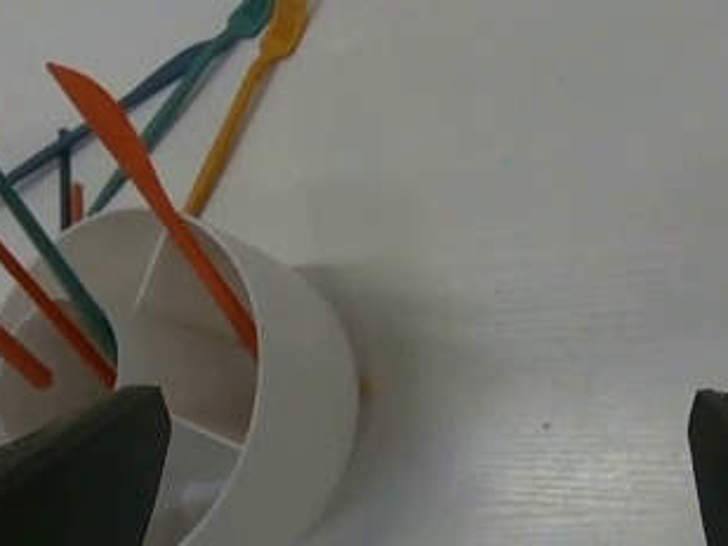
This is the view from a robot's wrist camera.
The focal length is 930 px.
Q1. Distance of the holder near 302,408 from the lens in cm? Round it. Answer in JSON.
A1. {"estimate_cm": 34}

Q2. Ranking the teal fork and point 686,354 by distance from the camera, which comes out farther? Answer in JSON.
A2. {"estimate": "teal fork"}

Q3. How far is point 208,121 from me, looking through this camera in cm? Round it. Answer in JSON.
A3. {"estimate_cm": 51}

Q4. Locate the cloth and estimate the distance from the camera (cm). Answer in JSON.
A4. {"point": null, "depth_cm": null}

